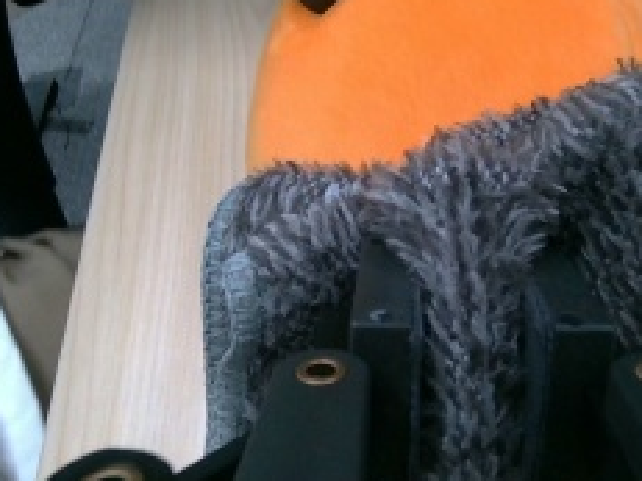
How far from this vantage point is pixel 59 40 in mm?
1554

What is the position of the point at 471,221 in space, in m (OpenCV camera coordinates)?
(0.020, -0.003, 0.079)

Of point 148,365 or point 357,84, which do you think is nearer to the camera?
point 357,84

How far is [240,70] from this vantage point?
0.279 meters

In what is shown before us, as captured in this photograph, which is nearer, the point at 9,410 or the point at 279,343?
the point at 279,343

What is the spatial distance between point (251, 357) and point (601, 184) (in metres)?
0.053

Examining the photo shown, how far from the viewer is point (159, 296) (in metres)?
0.209

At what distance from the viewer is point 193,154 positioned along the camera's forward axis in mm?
250

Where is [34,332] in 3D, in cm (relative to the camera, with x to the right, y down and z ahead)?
(-13.1, 4.2, 29.8)

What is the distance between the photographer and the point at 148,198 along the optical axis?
0.782 feet

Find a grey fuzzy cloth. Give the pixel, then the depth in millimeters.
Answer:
(473,243), 78 millimeters

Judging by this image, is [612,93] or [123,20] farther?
[123,20]

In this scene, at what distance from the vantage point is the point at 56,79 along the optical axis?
57.37 inches

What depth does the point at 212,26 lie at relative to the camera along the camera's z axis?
0.305m

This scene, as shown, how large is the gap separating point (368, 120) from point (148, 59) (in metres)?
0.224

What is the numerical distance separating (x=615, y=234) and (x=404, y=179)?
30 mm

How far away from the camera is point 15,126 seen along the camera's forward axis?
0.453m
